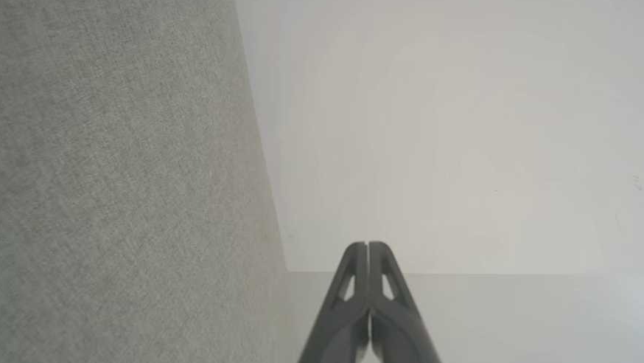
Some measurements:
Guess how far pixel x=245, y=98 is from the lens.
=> 0.359m
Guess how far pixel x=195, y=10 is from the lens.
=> 0.261m
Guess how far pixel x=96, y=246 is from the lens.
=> 0.174m
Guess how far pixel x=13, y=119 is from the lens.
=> 0.139m
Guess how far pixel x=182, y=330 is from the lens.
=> 0.241m
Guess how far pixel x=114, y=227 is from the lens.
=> 0.185m
